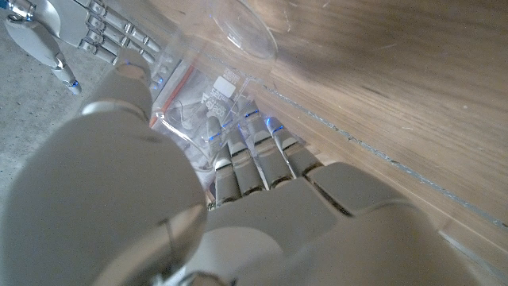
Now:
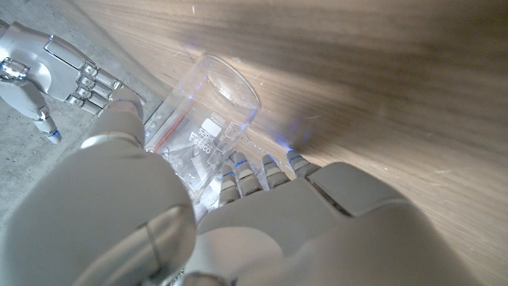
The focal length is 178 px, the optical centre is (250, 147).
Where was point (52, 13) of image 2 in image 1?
out of view
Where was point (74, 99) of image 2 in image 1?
[87, 45]
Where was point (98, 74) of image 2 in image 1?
[107, 13]
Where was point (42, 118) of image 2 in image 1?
[60, 66]
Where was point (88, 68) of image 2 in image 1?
[96, 6]
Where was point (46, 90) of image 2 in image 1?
[57, 34]
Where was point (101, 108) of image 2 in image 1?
[115, 55]
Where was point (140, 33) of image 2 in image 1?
out of view
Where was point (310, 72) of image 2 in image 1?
out of view
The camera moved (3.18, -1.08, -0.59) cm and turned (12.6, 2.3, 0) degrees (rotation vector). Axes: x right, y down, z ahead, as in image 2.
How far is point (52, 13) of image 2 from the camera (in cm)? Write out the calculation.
Same point in image 1: out of view, so can't triangulate
Estimated depth: about 57.7 cm
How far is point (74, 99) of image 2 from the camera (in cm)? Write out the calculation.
Same point in image 1: (87, 45)
Lens distortion: small, but non-square pixels can throw off triangulation
Estimated depth: about 32.8 cm
